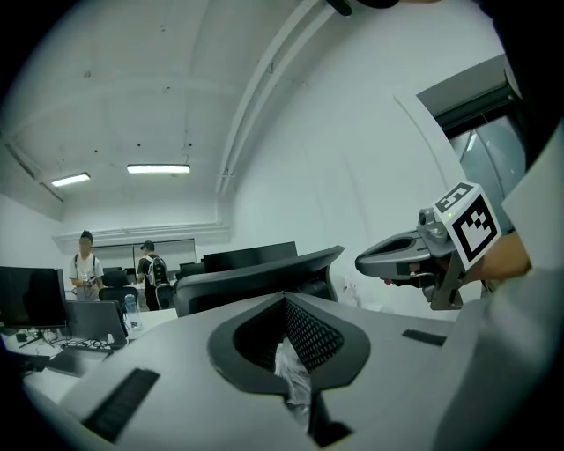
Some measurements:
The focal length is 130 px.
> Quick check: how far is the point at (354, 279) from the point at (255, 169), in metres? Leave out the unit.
2.138
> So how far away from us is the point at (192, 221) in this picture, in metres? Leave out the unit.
3.124
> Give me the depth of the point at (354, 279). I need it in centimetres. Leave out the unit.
80.7
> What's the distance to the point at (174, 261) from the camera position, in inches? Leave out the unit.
115.9
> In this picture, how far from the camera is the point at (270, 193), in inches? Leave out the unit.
69.0
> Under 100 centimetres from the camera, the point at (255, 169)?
Nope.
